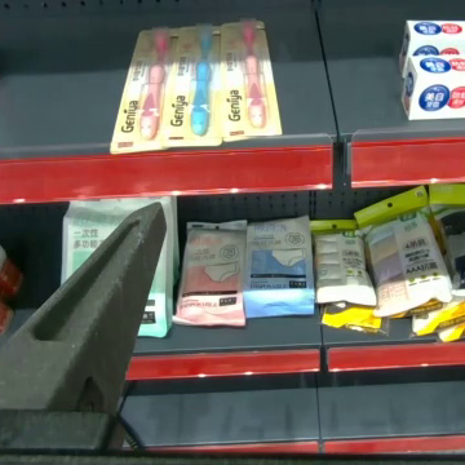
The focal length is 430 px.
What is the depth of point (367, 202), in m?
0.783
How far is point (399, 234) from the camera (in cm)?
71.7
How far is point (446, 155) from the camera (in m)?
0.366
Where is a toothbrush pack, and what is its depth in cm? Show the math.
Pixel: (249, 114)
Endpoints: (222, 84), (272, 76)
Apparent size = sqrt((272 - 222)^2 + (84 - 76)^2) = 51 px
Real size ≈ 5.0 cm
Depth = focal length * real size / apparent size = 430 * 5.0 / 51 = 42.2 cm
